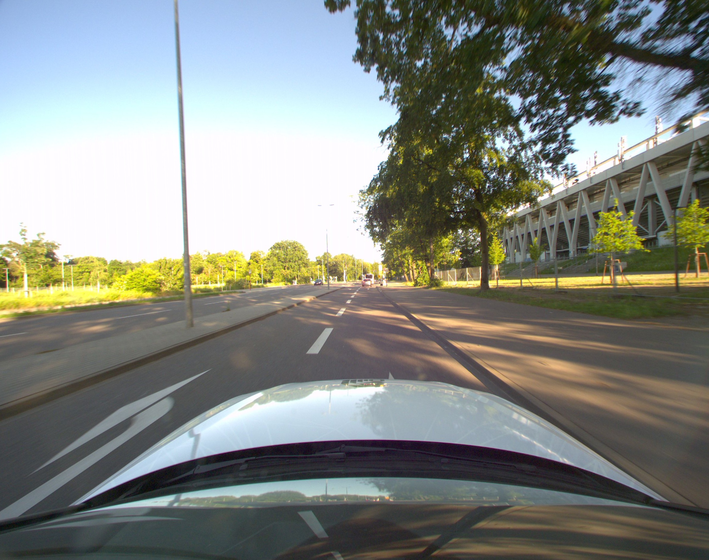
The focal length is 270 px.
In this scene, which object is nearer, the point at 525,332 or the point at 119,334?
the point at 525,332

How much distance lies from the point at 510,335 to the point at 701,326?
12.7ft

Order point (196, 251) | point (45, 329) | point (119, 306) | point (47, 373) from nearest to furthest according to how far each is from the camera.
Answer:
1. point (47, 373)
2. point (45, 329)
3. point (119, 306)
4. point (196, 251)

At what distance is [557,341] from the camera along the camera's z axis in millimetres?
5331

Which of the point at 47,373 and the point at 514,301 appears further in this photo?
the point at 514,301

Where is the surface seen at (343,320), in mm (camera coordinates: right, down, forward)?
(-608, 1542, 9964)

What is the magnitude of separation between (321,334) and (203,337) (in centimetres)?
297

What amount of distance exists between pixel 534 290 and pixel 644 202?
74757 millimetres

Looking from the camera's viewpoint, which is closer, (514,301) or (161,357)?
(161,357)

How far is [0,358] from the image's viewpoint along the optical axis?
547cm

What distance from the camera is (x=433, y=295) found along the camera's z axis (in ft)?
60.3

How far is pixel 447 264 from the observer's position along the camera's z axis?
69339 mm

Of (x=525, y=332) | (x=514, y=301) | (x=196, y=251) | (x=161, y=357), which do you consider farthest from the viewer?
(x=196, y=251)

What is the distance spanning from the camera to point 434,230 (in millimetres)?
17424

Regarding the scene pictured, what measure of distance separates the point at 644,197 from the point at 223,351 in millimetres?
89278

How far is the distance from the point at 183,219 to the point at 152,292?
25.5 m

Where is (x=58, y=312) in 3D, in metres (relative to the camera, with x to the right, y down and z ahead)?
(-14.29, 1.61, 12.59)

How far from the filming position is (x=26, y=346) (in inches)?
255

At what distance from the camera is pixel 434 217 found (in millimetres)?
17265

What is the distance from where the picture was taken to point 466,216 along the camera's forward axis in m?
18.7

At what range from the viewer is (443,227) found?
1940 centimetres

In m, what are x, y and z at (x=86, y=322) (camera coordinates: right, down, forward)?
(-10.59, 1.68, 10.30)

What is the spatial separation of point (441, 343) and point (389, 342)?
1.20 m
